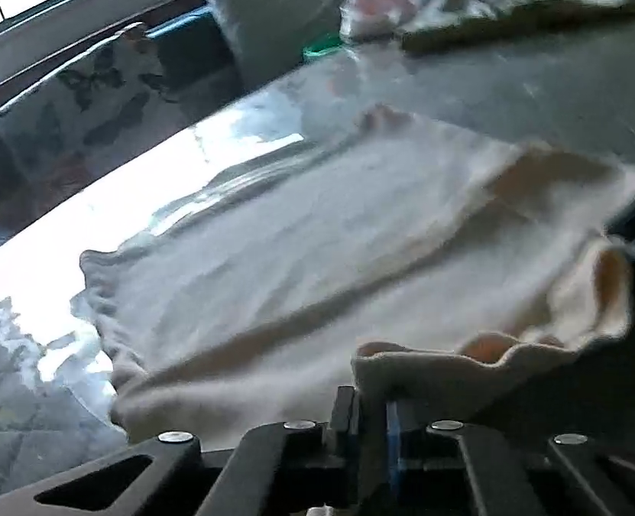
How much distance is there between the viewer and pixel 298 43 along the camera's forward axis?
1.99 m

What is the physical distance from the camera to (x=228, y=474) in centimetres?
8.6

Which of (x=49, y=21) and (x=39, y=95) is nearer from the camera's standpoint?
(x=39, y=95)

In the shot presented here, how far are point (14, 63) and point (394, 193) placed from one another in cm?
242.3

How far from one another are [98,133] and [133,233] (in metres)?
1.42

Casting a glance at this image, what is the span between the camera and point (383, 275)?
267mm

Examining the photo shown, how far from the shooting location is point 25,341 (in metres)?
0.36

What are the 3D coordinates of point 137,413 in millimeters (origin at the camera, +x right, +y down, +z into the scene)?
(-77, 65, 227)

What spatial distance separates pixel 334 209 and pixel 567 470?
0.974ft

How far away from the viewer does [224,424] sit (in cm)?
21.6

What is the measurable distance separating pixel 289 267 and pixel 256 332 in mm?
82

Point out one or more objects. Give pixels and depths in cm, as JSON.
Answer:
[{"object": "glossy table", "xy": [520, 85], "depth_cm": 46.1}]

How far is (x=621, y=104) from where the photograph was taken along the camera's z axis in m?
0.37

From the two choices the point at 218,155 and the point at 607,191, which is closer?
the point at 607,191

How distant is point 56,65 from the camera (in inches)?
80.57

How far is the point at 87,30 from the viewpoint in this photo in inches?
91.28

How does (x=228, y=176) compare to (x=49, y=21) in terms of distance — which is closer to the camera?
(x=228, y=176)

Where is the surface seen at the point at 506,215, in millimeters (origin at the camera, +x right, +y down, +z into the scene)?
(93, -21, 270)
